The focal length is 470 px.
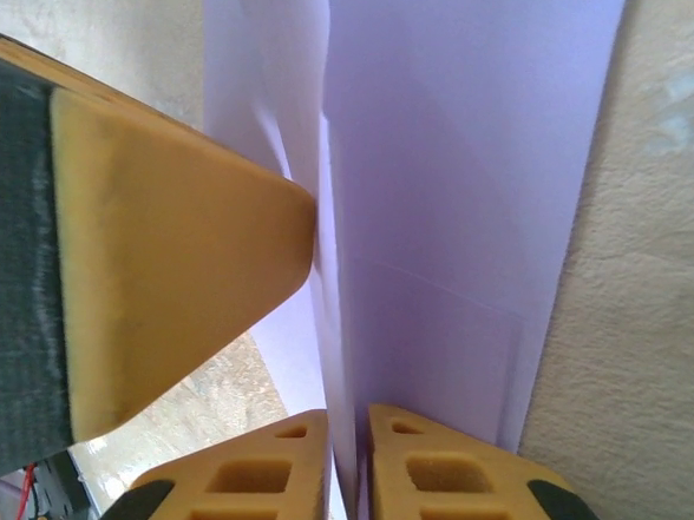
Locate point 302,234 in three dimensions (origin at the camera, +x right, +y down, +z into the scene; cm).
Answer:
(-0.7, -0.4, 7.5)

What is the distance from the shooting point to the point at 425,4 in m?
0.072

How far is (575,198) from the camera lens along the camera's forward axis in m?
0.062

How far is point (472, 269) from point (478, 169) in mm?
16

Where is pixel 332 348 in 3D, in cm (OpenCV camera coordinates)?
(-0.3, 1.9, 9.9)

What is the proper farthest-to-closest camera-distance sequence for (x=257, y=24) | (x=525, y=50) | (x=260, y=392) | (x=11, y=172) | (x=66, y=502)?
(x=66, y=502)
(x=260, y=392)
(x=257, y=24)
(x=525, y=50)
(x=11, y=172)

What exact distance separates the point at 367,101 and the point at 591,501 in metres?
0.073

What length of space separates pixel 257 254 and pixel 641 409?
0.055 metres

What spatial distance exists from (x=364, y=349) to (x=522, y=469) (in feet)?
0.124

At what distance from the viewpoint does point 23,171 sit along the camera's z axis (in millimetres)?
40

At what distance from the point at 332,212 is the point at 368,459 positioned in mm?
46

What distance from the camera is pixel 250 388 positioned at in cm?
12.9

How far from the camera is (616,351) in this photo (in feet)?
0.203

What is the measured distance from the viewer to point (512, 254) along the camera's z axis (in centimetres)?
6.9

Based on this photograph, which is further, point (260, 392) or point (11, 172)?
point (260, 392)

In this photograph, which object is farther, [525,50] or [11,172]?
[525,50]

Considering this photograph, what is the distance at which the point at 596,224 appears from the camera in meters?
0.061

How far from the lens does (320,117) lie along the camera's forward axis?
0.303 feet

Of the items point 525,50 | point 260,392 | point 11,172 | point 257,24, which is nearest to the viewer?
point 11,172

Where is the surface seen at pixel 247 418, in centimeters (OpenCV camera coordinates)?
(-2.9, 4.5, 13.3)

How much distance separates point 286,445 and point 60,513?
1.062ft

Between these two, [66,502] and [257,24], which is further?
[66,502]

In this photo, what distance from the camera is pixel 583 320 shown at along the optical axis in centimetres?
6.4
